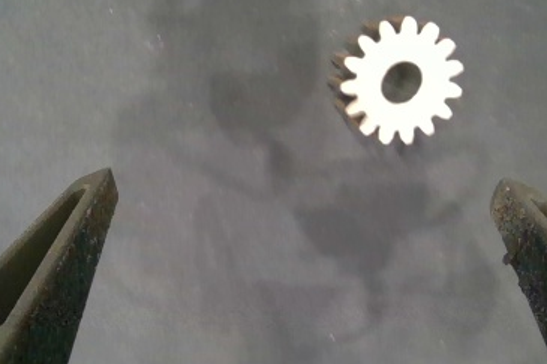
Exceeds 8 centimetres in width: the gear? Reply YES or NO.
NO
